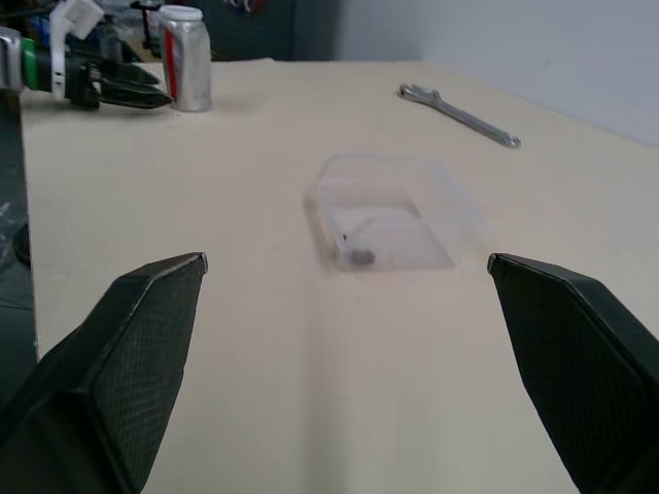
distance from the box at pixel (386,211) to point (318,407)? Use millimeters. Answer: 192 millimeters
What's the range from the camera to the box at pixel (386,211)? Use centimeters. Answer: 35.2 centimeters
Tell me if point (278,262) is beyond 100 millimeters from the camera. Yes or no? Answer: yes
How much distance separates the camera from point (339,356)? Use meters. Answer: 0.230 meters
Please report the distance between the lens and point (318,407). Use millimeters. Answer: 204 millimeters
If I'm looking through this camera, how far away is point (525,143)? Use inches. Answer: 21.8 inches
